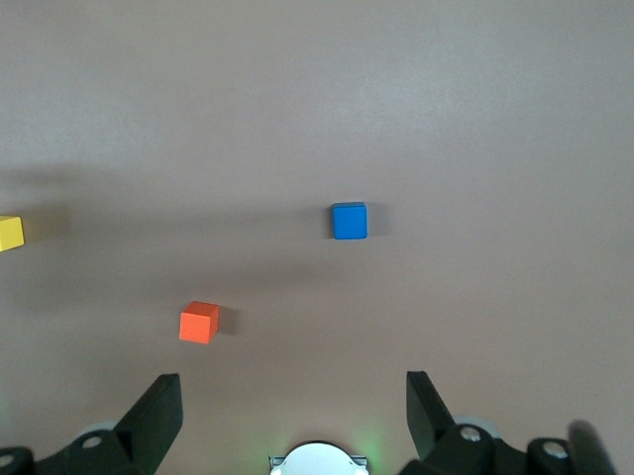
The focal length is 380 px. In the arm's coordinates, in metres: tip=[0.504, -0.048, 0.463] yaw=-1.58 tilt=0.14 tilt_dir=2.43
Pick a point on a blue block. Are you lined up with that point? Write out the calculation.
Blue block: at (349, 215)
Going straight down, the gripper lands at: (334, 216)
Offset right in the picture ≈ 0.022 m
Offset up in the picture ≈ 0.003 m
Picture right, in the arm's axes = (cos(yaw), sin(yaw)) = (cos(-1.58), sin(-1.58)) = (-0.009, -1.000)
Picture up, in the arm's axes = (-sin(yaw), cos(yaw)) = (1.000, -0.009)
Move = offset right × picture right + offset up × picture up = 0.022 × (-0.009, -1.000) + 0.003 × (1.000, -0.009) = (0.003, -0.022) m
Goal = tip + move = (0.504, -0.048) + (0.003, -0.022) = (0.507, -0.070) m
Length of the move = √(0.003² + (-0.022)²) = 0.022 m
Lined up (within 0.02 m)? 0.022 ≥ 0.02, so no
